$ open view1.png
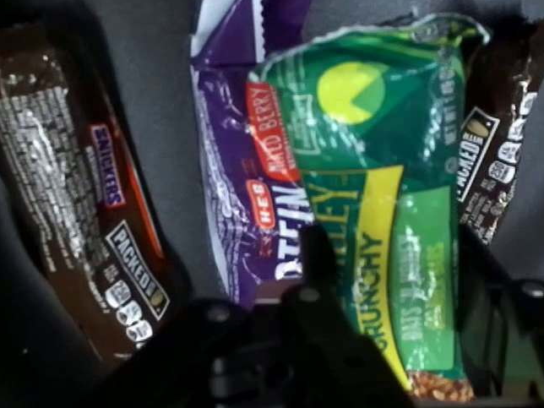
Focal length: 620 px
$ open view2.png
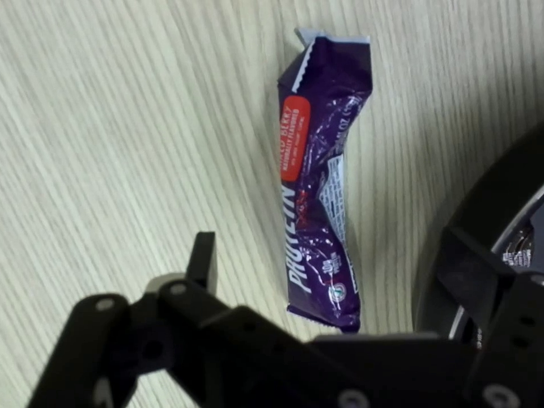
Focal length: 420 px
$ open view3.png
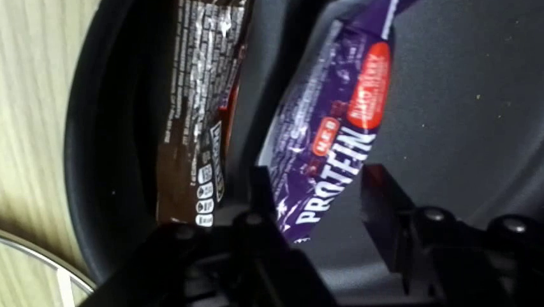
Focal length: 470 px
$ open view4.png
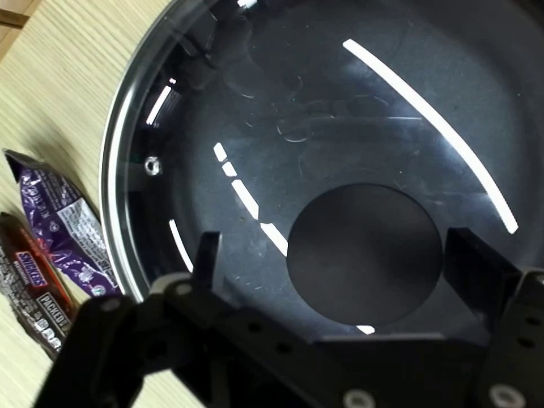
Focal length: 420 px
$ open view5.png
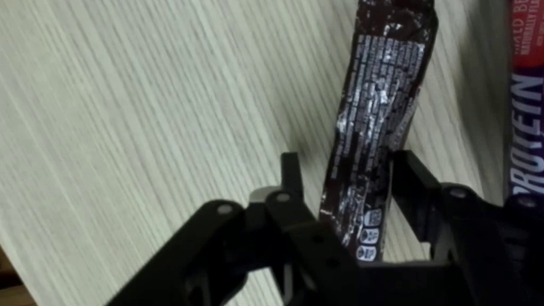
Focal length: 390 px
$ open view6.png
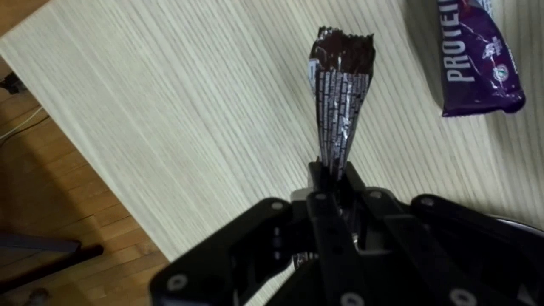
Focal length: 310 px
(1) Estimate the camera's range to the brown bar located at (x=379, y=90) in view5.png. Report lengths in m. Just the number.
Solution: 0.156
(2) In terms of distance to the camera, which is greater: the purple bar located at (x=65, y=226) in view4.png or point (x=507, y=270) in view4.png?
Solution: purple bar located at (x=65, y=226) in view4.png
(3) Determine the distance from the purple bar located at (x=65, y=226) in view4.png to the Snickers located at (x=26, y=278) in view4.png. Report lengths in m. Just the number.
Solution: 0.058
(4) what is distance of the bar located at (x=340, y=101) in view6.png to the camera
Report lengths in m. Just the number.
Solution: 0.143
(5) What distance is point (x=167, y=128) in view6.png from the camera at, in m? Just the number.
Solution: 0.234
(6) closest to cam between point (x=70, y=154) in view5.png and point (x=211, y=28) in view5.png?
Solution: point (x=211, y=28) in view5.png
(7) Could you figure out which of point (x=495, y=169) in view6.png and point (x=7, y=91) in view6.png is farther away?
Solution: point (x=7, y=91) in view6.png
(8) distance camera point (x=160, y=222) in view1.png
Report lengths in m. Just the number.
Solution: 0.228
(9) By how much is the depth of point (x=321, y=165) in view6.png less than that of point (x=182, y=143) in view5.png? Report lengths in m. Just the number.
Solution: 0.033
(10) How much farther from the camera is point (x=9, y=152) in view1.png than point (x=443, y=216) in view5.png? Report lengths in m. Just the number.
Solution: 0.071
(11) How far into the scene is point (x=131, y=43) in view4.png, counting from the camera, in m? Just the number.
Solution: 0.266
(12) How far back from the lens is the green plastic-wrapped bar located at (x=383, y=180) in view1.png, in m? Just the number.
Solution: 0.139
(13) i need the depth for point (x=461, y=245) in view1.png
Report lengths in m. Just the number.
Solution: 0.152
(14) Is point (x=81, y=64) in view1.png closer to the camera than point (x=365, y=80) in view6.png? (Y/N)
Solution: N
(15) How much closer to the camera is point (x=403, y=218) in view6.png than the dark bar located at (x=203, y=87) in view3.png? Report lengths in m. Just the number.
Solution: 0.071
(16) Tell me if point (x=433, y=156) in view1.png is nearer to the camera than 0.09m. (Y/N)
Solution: N
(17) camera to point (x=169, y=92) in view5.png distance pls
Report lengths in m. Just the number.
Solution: 0.186
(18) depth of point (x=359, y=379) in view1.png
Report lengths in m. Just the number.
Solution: 0.095
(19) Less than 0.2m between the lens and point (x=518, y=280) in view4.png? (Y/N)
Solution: Y
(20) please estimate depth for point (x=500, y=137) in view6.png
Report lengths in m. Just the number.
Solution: 0.219
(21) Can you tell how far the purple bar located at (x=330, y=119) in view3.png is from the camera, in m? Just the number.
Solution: 0.177
